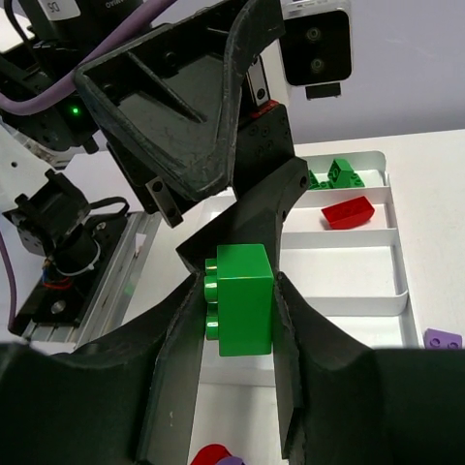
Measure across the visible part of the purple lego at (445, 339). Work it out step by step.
Real size ≈ 3.6 cm
Opposite edges: (423, 339), (461, 339)
Size in the image = 461 − 423 = 38 px
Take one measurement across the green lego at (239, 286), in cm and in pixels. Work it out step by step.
Real size ≈ 4.1 cm
Opposite edges: (239, 245), (239, 355)
Size in the image = 355 − 245 = 110 px
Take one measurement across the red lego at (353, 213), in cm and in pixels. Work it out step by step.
Real size ≈ 6.4 cm
Opposite edges: (328, 221), (373, 207)
Size in the image = √((373 − 328)² + (221 − 207)²) = 47 px
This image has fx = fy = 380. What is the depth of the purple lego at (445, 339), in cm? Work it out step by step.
Distance from the camera = focal length × real size ÷ size in the image = 380 × 3.6 ÷ 38 = 36.0 cm
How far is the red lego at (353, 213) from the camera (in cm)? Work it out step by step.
Distance from the camera = focal length × real size ÷ size in the image = 380 × 6.4 ÷ 47 = 51.7 cm
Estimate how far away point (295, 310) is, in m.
0.103
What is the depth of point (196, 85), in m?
0.150
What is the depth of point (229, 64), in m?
0.144
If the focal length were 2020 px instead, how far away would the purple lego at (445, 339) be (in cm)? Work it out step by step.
Distance from the camera = focal length × real size ÷ size in the image = 2020 × 3.6 ÷ 38 = 191.4 cm
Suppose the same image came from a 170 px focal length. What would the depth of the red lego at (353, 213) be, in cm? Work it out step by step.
Distance from the camera = focal length × real size ÷ size in the image = 170 × 6.4 ÷ 47 = 23.1 cm
